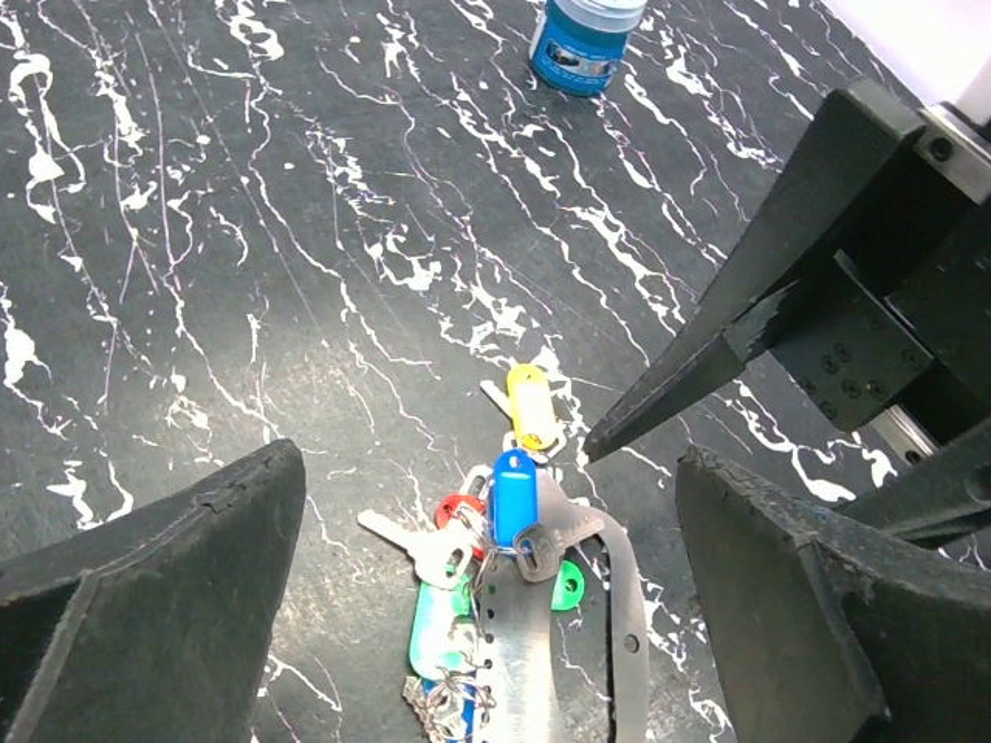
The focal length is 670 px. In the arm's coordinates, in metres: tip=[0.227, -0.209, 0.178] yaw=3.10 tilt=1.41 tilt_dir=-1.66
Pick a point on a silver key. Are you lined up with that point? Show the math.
Silver key: at (435, 548)
Spot straight below the gripper: (388, 604)
Gap right in the picture ≈ 0.018 m
Gap up in the picture ≈ 0.024 m
Picture right, in the arm's axes = (cos(yaw), sin(yaw)) = (cos(3.10), sin(3.10)) = (-0.999, 0.042)
Picture up, in the arm's axes = (-sin(yaw), cos(yaw)) = (-0.042, -0.999)
Move = gap right × picture right + gap up × picture up = 0.018 × (-0.999, 0.042) + 0.024 × (-0.042, -0.999) = (-0.019, -0.023) m
New position = tip + move = (0.227, -0.209) + (-0.019, -0.023) = (0.208, -0.232) m
Length of the move = √((-0.019)² + (-0.023)²) = 0.030 m
Lined up (within 0.02 m)? 0.030 ≥ 0.02, so no
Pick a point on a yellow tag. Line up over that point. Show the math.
Yellow tag: at (536, 426)
Spot straight below the gripper: (388, 604)
Gap right in the picture ≈ 0.067 m
Gap up in the picture ≈ 0.090 m
Picture right, in the arm's axes = (cos(yaw), sin(yaw)) = (cos(3.10), sin(3.10)) = (-0.999, 0.042)
Picture up, in the arm's axes = (-sin(yaw), cos(yaw)) = (-0.042, -0.999)
Move = gap right × picture right + gap up × picture up = 0.067 × (-0.999, 0.042) + 0.090 × (-0.042, -0.999) = (-0.071, -0.087) m
New position = tip + move = (0.227, -0.209) + (-0.071, -0.087) = (0.156, -0.296) m
Length of the move = √((-0.071)² + (-0.087)²) = 0.112 m
Lined up to begin with (within 0.02 m)? 0.112 ≥ 0.02, so no
